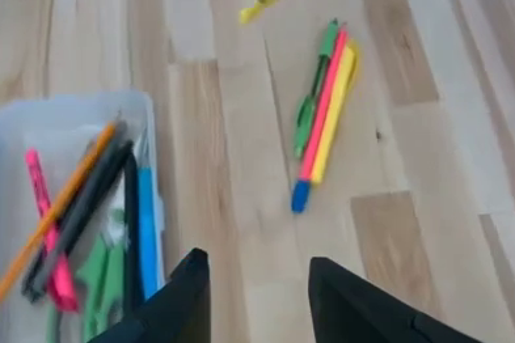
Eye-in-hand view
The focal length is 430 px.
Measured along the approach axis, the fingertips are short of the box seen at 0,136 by 0.241 m.
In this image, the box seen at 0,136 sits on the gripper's left.
